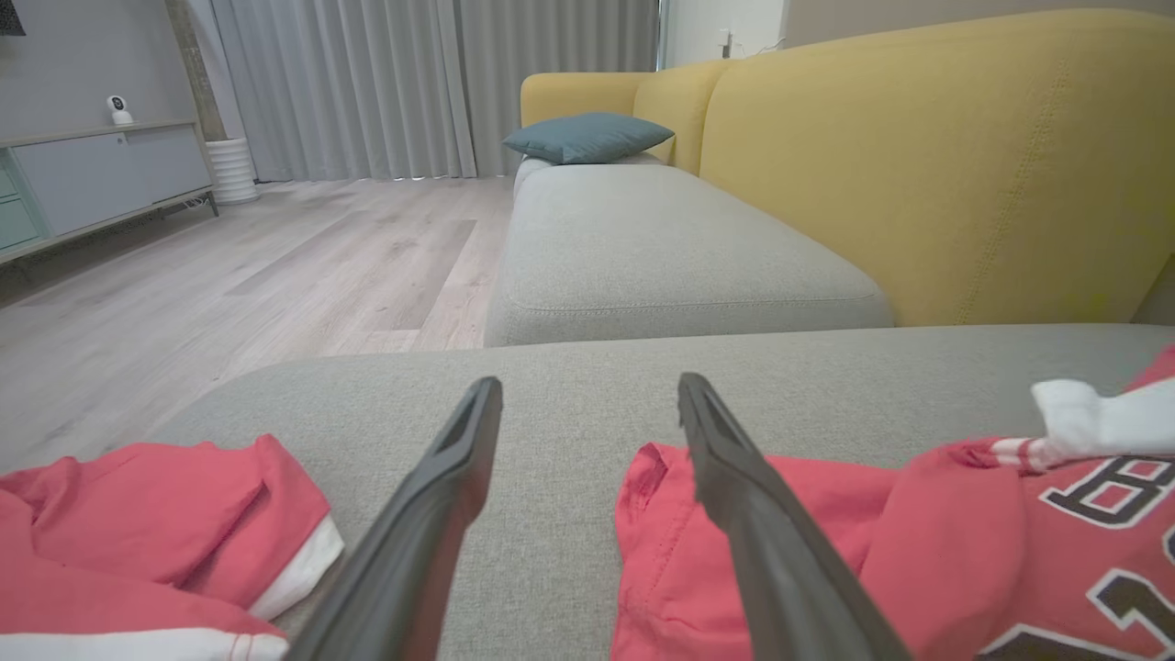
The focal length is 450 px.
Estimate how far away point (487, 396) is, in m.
0.094
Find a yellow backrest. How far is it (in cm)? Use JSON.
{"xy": [956, 148], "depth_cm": 54.4}
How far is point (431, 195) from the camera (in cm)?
290.5
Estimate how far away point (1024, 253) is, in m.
0.513
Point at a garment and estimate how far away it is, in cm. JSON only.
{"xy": [1005, 549], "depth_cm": 15.1}
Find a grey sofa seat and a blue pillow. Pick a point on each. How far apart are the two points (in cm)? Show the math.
Grey sofa seat: at (846, 396), depth ~ 31.0 cm
Blue pillow: at (593, 136), depth ~ 155.6 cm
Difference in the image plane ~ 79.7 cm
Depth difference = 155.6 - 31.0 = 124.6 cm
Total distance = sqrt(difference in the image plane**2 + depth difference**2) = sqrt(79.7**2 + 124.6**2) = 147.9 cm
